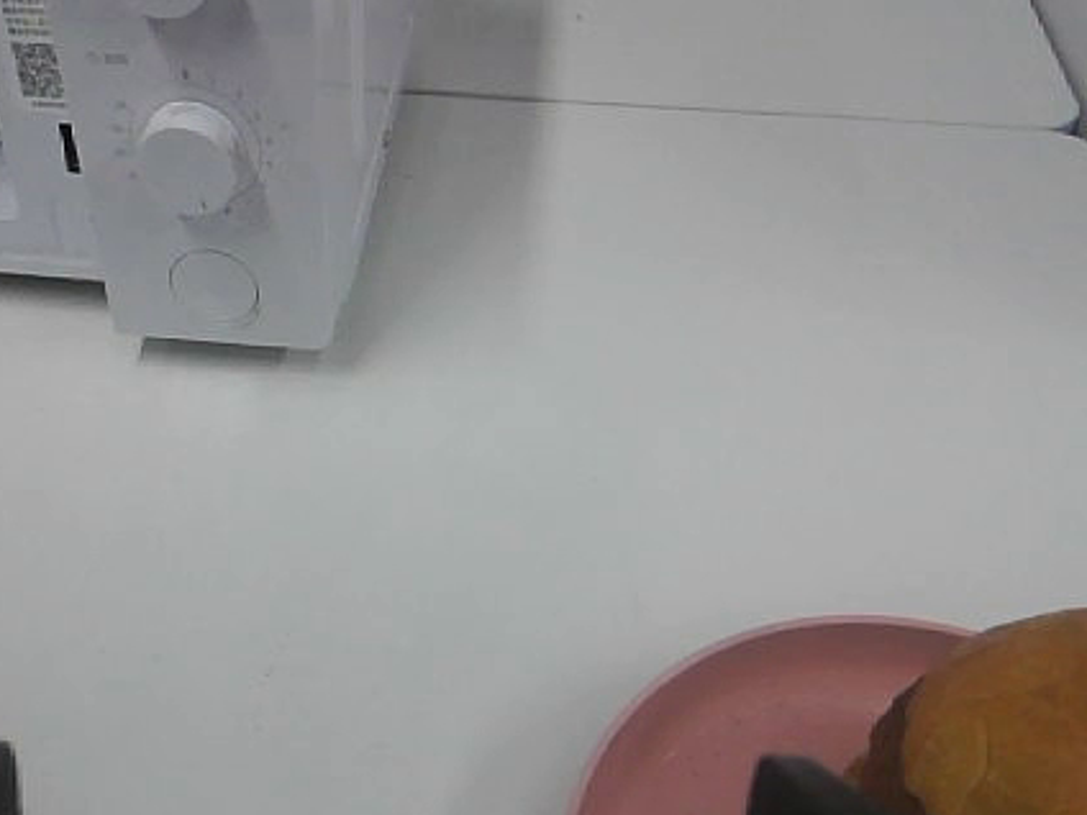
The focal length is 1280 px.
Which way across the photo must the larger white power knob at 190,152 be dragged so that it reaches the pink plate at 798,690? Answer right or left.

Right

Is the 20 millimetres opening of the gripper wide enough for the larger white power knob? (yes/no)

No

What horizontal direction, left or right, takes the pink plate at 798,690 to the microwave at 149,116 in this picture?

Left

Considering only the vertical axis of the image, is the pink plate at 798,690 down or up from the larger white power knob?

Down

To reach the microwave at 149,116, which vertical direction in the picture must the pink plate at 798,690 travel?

Up

